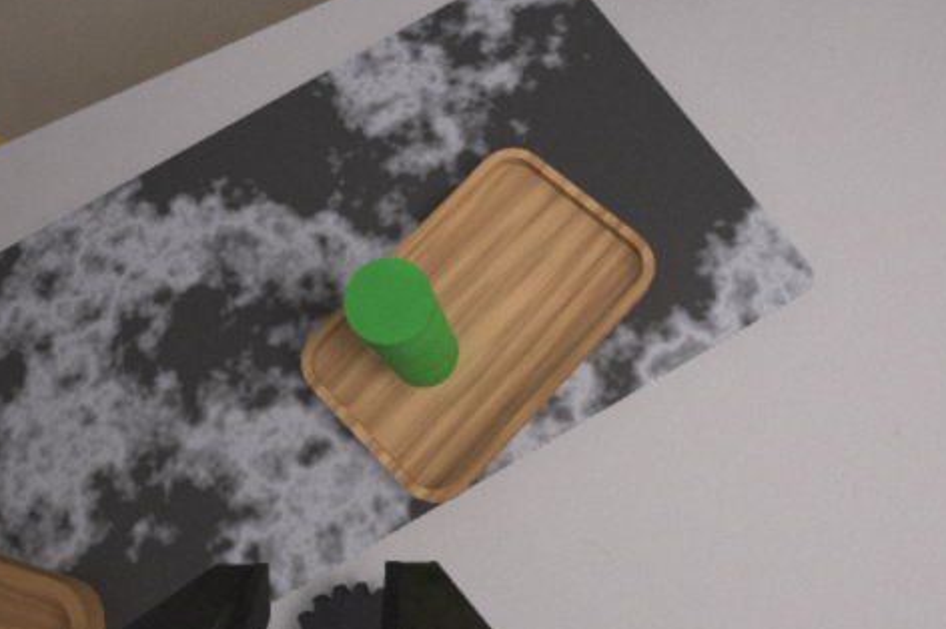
What is the lateral distance, with direction, from the gripper tips to the cylinder? (in millimetres) Reply in plain English. The lateral move that lines the hand up with the cylinder is 7 millimeters to the right.
How far in front of the tool tip does the tray at column 506, row 311 sit along the approach axis, ignoring sideways offset? (in millimetres) Reply in plain English. Along where the gripper points, the separation between its tips and the tray at column 506, row 311 is 251 millimeters.
Estimate the left/right move needed to align the gripper with the spot at pixel column 796, row 371. (in millimetres) Reply in plain English. The TCP must translate sideways to align with the spot at pixel column 796, row 371, by 160 millimeters to the right.
Is the tray at column 506, row 311 within 30 millimeters of the gripper's line of approach? Write 1 for yes and 0 for no. 0
